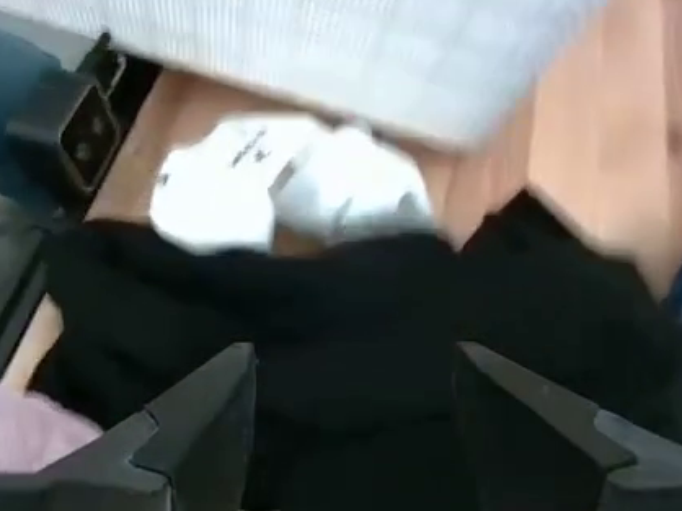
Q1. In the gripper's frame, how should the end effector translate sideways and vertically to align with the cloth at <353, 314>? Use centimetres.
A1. right by 1.0 centimetres / down by 2.9 centimetres

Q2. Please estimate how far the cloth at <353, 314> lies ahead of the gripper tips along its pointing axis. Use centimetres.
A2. 8.8 centimetres

